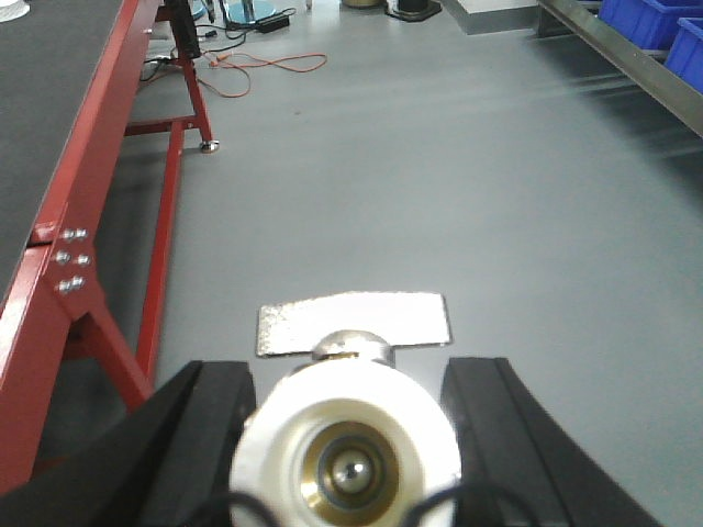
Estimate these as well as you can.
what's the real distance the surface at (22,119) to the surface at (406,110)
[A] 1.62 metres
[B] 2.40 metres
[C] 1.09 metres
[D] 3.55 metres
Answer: A
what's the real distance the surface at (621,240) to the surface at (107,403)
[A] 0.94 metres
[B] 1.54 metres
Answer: B
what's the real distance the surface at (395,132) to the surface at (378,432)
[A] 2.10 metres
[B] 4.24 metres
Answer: A
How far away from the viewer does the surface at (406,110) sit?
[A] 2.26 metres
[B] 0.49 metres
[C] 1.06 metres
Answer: A
